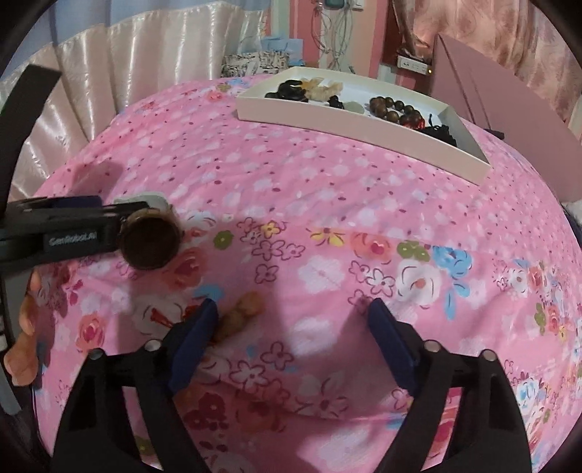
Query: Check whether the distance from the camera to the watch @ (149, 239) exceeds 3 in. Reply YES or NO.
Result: YES
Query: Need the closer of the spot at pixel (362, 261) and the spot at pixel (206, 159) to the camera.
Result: spot at pixel (362, 261)
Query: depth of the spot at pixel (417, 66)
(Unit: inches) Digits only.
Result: 26.0
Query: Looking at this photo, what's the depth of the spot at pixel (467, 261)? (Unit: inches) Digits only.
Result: 5.3
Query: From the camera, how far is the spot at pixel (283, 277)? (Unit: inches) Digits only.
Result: 5.0
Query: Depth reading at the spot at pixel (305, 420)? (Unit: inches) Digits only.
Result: 3.1
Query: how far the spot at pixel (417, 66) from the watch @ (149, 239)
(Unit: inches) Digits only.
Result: 45.4
